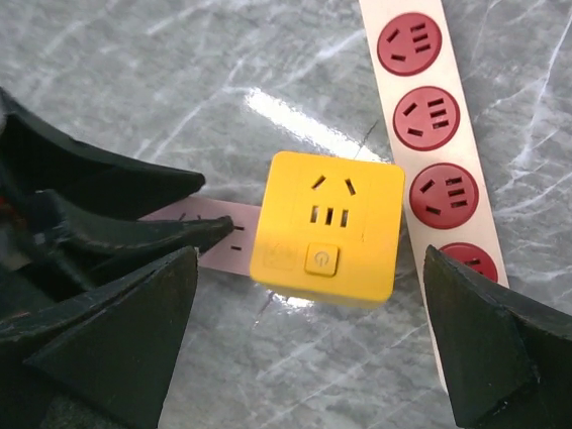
[request] how far ahead of the gripper tips is the yellow plug along its axis
[cm] Leave out the unit.
[reply] 1.9
[request] From the jaws, how far left or right is the yellow plug (cm)?
[reply] 0.9 right
[request] What left-right shift would put the TCP in line with the pink power strip (cm)?
[reply] 5.4 left
[request] Still short of the pink power strip after the jaws advance 3 cm straight ahead? Yes or no?
[reply] yes
